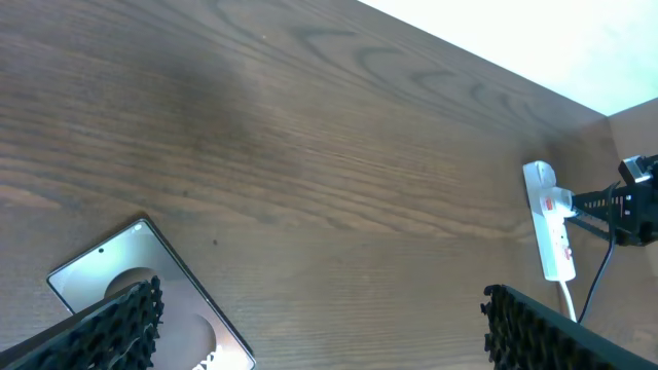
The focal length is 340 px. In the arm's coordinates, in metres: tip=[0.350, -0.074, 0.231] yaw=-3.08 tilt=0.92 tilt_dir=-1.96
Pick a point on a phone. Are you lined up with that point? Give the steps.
Phone: pixel (199, 340)
Where the gripper would land if it went straight down: (195, 302)
Error right in the picture ≈ 0.008 m
Error up in the picture ≈ -0.031 m
Picture right, in the arm's axes = (cos(yaw), sin(yaw)) = (cos(-3.08), sin(-3.08)) = (-0.998, -0.062)
Picture up, in the arm's axes = (-sin(yaw), cos(yaw)) = (0.062, -0.998)
Move = error right × picture right + error up × picture up = 0.008 × (-0.998, -0.062) + (-0.031) × (0.062, -0.998) = (-0.010, 0.030) m
Goal = tip + move = (0.350, -0.074) + (-0.010, 0.030) = (0.340, -0.044) m
Distance to move = √((-0.010)² + 0.030²) = 0.032 m
Lined up (within 0.02 m)? 0.032 ≥ 0.02, so no
